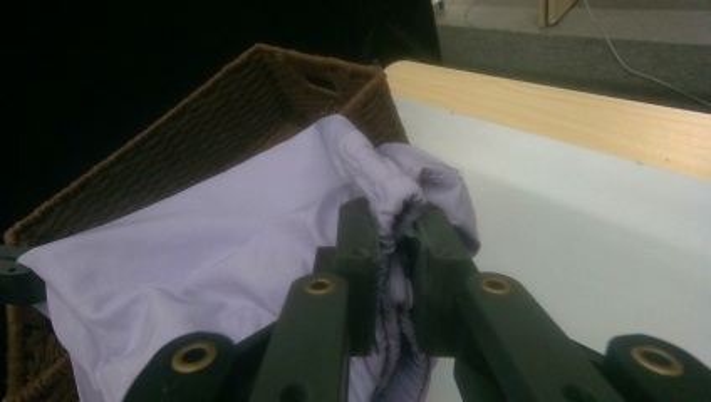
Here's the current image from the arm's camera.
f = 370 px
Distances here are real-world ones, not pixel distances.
Euclidean point (606, 116)–point (430, 340): 16.2 inches
range delta point (22, 211) minus point (606, 116): 22.3 inches
nearest to cam (point (393, 59)|point (559, 201)): Point (559, 201)
point (430, 340) camera distance: 3.1 inches
